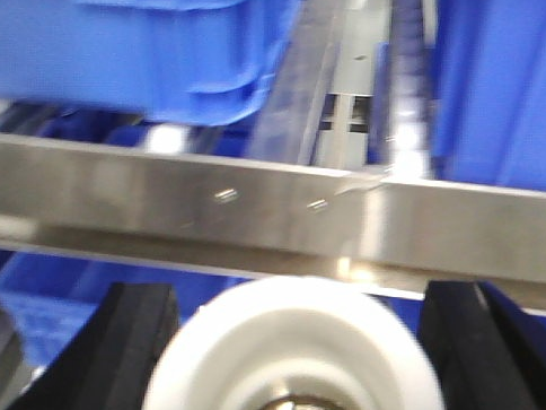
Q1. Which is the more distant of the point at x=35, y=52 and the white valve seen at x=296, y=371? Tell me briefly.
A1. That's the point at x=35, y=52.

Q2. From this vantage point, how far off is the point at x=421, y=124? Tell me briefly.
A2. It's 37.7 cm away.

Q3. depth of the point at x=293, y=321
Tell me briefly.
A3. Estimated at 9.8 cm.

